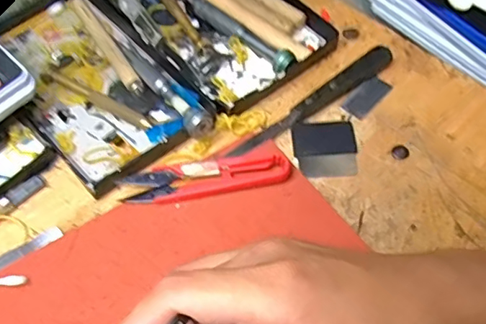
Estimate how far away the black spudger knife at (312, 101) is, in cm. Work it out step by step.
Edges: (238, 155), (388, 48)
True span across the view ≈ 12.1 cm
Span in pixels = √((388 - 238)² + (155 - 48)²) = 184 px
Focal length ≈ 530 px
Depth = focal length · true span / span in pixels = 530 · 12.1 / 184 = 34.9 cm
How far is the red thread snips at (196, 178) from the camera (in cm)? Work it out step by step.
Edges: (121, 199), (292, 167)
True span across the view ≈ 10.5 cm
Span in pixels = √((292 - 121)² + (199 - 167)²) = 174 px
Depth = focal length · true span / span in pixels = 530 · 10.5 / 174 = 32.0 cm
